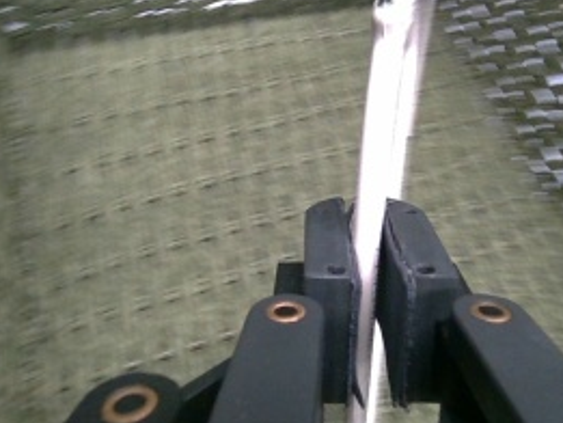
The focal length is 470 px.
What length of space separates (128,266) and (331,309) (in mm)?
149

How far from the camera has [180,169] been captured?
23.0cm

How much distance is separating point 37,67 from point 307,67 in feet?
0.468

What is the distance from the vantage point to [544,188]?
23.6cm

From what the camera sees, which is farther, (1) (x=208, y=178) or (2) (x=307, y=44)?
(2) (x=307, y=44)

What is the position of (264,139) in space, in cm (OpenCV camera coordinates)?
(-0.8, -3.7, 24.1)

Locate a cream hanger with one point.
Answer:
(385, 158)

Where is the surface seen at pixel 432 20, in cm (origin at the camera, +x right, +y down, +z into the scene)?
(9.7, -12.2, 29.2)

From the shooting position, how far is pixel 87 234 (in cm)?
21.3

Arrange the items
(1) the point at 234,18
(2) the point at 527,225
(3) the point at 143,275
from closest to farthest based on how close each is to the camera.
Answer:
(3) the point at 143,275, (2) the point at 527,225, (1) the point at 234,18

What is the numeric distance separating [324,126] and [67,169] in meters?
0.127

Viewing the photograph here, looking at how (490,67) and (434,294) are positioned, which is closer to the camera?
(434,294)

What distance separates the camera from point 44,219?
0.707 feet

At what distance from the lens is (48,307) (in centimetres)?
19.8

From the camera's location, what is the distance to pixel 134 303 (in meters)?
0.200

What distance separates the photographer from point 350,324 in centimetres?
7.9

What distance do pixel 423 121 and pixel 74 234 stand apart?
0.607 feet

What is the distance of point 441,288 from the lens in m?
0.075
